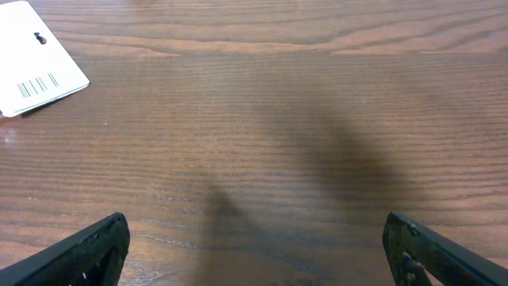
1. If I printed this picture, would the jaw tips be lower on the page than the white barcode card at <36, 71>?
Yes
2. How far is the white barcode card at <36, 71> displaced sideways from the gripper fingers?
Left by 19.7 centimeters
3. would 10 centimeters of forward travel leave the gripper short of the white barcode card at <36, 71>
Yes
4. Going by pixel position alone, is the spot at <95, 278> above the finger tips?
No
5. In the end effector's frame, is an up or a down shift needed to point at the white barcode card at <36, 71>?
Up
